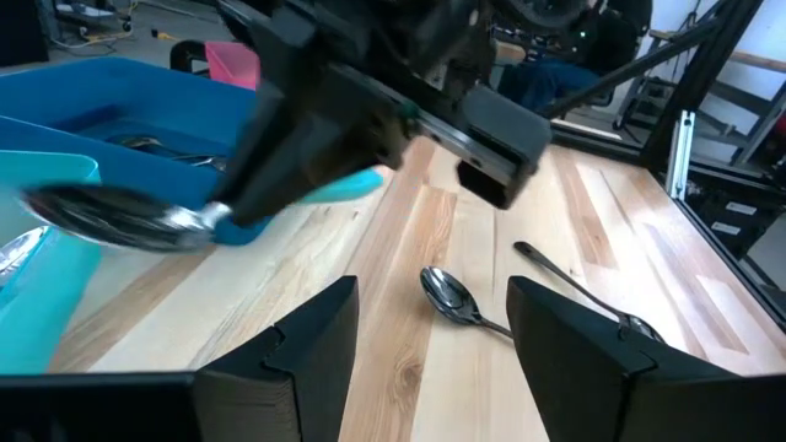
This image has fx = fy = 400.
Advance the TCP 0.26 m along its approach direction: would it remain short of the bowl seen at x=76, y=289? Answer in JSON.
Answer:
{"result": false}
Does the bowl seen at x=76, y=289 appear on the right-hand side relative to the gripper? Answer in JSON.
Answer:
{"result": false}
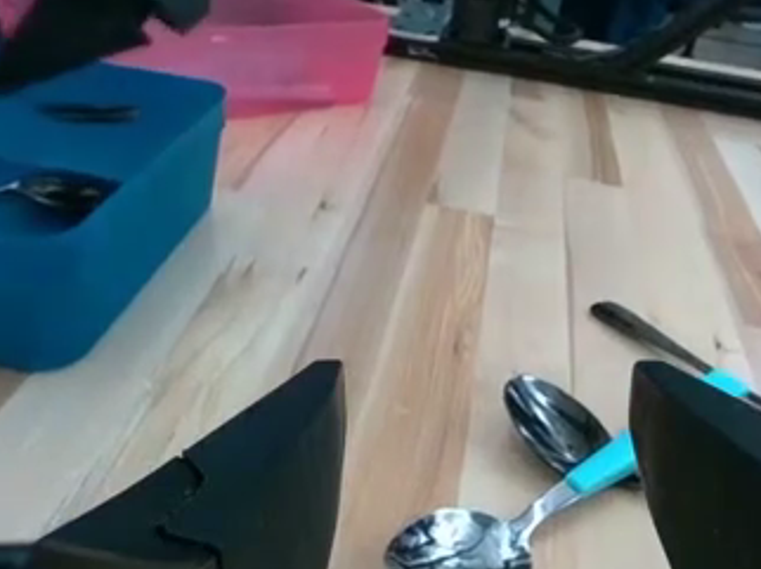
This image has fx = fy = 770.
Advance the TCP 0.09 m along its approach direction: would it remain short of the blue tray seen at x=10, y=256? Answer in JSON.
Answer:
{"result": true}
Does the blue tray seen at x=10, y=256 appear on the right-hand side relative to the gripper? Answer in JSON.
Answer:
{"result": false}
